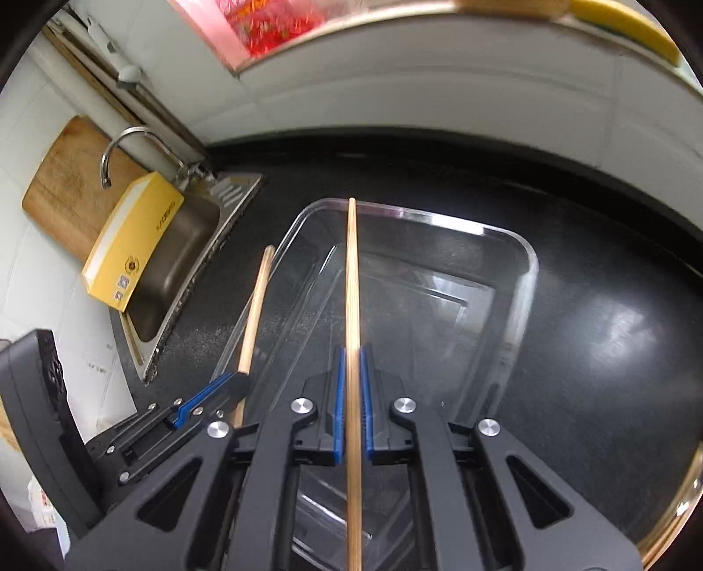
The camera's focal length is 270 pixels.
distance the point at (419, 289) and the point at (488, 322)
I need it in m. 0.063 meters
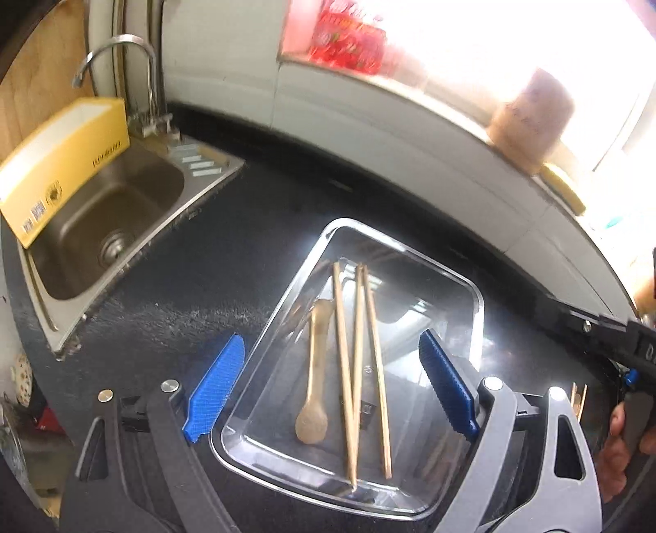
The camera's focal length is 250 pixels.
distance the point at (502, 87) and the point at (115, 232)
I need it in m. 0.582 meters
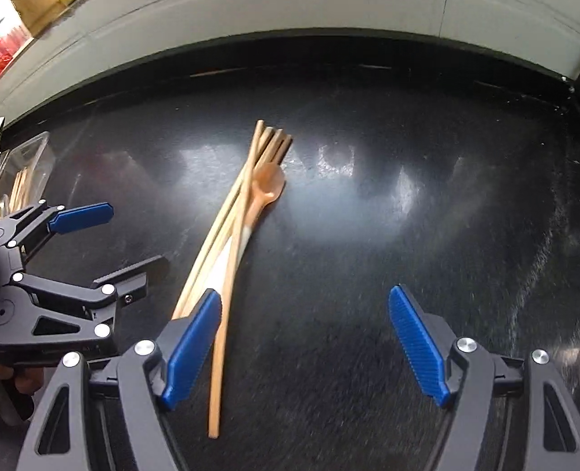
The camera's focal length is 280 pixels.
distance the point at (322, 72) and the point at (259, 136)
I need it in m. 0.117 meters
